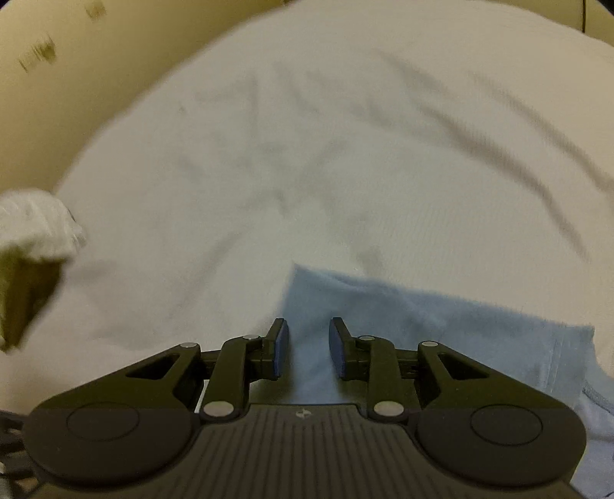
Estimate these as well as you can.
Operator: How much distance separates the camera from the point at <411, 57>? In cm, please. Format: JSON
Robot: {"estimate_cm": 21.2}
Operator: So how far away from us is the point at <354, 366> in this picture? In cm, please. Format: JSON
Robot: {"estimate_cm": 9.3}
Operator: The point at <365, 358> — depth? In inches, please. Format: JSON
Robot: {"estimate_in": 3.7}
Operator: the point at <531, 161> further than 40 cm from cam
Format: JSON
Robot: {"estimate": false}
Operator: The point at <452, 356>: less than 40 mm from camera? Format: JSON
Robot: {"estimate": false}
